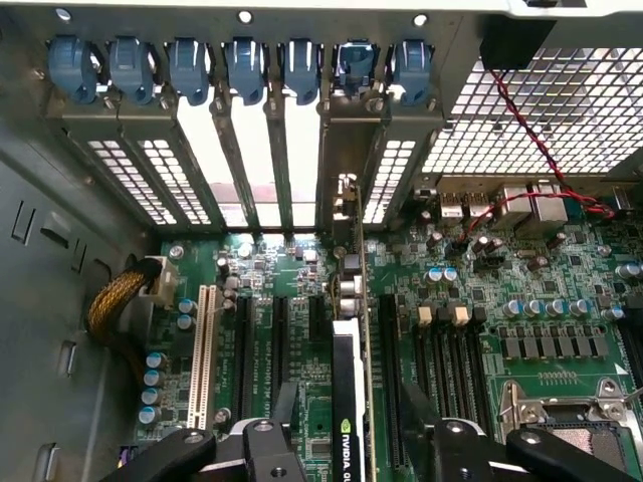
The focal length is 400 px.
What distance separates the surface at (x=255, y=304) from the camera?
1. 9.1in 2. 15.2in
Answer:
1.
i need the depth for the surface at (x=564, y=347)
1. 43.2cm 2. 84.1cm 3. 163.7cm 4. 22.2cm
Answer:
4.
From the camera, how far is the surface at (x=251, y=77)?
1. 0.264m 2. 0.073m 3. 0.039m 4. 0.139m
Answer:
4.
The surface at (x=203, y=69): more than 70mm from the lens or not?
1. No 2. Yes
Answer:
2.
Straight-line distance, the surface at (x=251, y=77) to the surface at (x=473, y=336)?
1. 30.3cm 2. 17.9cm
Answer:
2.
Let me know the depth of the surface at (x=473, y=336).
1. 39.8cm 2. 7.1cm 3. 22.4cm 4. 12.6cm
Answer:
3.
